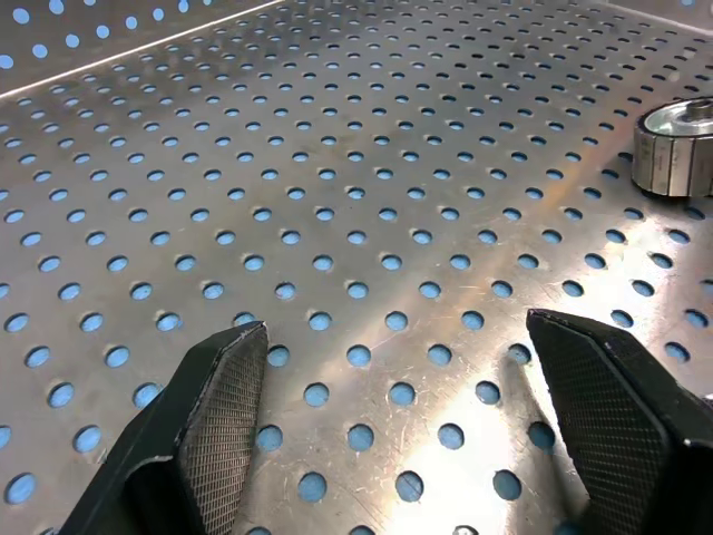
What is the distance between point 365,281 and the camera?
13.9cm

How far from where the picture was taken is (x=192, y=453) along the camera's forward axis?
0.208 ft

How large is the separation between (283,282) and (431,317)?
0.047 metres

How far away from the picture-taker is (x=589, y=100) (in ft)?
0.697

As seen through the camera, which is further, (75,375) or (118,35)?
(118,35)

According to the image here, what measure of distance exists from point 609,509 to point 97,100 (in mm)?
247

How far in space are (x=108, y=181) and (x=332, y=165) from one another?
87mm

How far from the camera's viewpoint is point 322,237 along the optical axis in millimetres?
150

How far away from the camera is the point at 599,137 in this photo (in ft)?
0.620

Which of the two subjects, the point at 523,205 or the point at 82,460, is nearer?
the point at 82,460

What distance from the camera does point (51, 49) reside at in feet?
0.715

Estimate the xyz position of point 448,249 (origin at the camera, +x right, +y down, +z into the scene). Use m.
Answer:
(0.030, -0.007, 0.147)

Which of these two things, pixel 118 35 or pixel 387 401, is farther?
pixel 118 35

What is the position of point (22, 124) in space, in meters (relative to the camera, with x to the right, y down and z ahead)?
(-0.151, -0.066, 0.197)

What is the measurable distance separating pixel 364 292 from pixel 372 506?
0.195 feet

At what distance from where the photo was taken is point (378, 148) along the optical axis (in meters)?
0.183

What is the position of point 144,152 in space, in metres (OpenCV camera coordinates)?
(-0.088, -0.049, 0.182)

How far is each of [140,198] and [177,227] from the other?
0.024m

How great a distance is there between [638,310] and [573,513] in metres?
0.066

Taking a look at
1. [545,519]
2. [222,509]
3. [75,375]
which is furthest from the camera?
[75,375]

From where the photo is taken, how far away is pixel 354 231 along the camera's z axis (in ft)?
0.502

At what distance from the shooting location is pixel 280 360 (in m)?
0.120

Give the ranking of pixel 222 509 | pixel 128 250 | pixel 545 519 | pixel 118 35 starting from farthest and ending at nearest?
pixel 118 35, pixel 128 250, pixel 545 519, pixel 222 509
